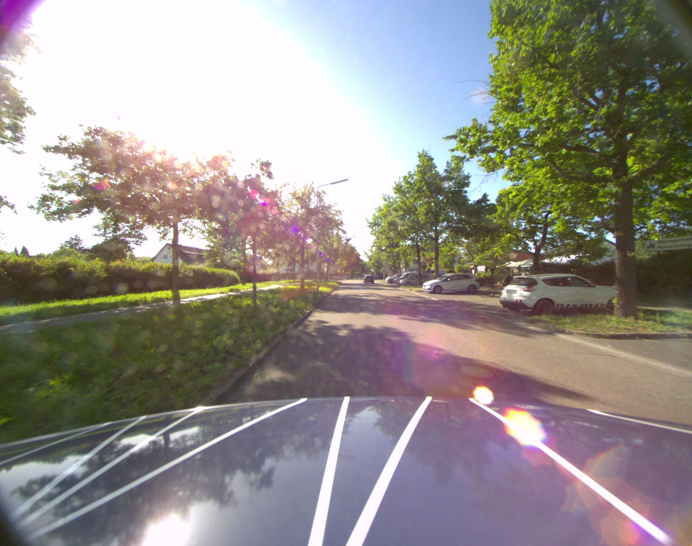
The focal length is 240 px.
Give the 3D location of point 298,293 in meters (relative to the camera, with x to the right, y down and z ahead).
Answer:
(-3.70, 1.34, 18.48)

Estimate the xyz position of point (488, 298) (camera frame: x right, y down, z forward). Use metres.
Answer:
(9.15, 1.49, 15.75)

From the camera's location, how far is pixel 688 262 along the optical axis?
10790 millimetres

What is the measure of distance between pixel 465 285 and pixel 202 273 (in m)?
24.6

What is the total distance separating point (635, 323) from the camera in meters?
6.79

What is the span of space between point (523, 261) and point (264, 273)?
4409 cm

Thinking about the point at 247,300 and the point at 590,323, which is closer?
the point at 590,323

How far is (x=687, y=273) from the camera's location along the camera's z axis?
35.5ft

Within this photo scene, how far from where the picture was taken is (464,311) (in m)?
11.3

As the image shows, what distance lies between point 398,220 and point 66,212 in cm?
2071

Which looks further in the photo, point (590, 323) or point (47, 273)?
point (47, 273)

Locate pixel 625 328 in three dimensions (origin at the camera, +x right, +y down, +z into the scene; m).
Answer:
(7.60, 1.43, 6.64)

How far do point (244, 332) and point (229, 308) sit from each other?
14.1ft

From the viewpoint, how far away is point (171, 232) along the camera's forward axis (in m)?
17.0

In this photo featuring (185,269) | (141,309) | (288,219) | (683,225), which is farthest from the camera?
(185,269)

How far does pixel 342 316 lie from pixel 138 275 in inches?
681

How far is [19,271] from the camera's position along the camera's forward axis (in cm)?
1196

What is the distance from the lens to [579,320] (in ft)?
25.0

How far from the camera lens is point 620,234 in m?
6.96

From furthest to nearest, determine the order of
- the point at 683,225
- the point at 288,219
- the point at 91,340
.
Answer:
the point at 288,219, the point at 683,225, the point at 91,340

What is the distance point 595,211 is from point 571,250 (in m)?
15.0

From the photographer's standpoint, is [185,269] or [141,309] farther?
[185,269]

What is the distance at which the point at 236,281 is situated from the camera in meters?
29.8
